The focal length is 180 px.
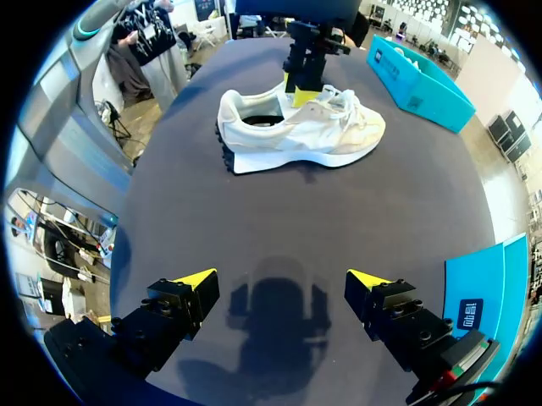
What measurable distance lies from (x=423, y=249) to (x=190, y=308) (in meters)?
0.332

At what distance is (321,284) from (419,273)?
17.6 centimetres

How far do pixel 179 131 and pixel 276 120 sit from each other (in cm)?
23.1

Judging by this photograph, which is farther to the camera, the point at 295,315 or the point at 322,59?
the point at 295,315

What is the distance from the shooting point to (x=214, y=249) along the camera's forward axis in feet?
0.771

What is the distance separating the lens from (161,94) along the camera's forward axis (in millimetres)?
1032

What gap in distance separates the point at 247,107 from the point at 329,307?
308 millimetres

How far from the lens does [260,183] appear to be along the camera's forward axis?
0.272 m

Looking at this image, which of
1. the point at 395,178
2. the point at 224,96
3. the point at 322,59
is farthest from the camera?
the point at 395,178

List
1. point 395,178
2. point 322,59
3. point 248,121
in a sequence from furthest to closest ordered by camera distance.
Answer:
point 395,178
point 248,121
point 322,59

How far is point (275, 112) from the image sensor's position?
25.2 cm

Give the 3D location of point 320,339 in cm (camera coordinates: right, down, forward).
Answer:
(5.1, 17.9, 19.0)

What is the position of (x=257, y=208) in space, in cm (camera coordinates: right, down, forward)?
(-3.6, 0.1, 25.7)

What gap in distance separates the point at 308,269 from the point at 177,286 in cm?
18.6

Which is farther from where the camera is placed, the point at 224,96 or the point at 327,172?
the point at 327,172

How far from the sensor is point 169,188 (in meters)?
0.270

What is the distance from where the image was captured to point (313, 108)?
0.189 meters

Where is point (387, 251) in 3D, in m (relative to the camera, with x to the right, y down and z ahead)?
(0.160, 0.067, 0.233)

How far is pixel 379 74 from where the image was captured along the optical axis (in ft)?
1.374

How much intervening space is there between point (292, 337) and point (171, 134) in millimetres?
447

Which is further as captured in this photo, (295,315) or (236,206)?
(236,206)

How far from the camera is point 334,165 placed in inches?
10.65

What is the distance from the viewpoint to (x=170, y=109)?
357 mm
